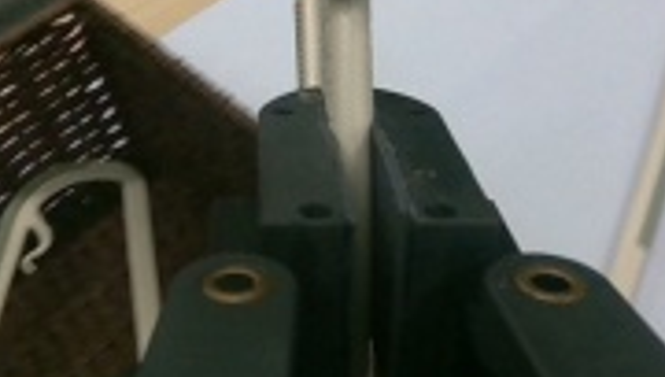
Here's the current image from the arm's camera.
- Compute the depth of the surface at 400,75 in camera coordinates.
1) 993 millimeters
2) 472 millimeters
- 2
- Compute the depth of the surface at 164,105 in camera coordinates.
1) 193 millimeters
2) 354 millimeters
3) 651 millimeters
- 2
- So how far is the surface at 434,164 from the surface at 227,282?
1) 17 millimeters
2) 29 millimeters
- 2
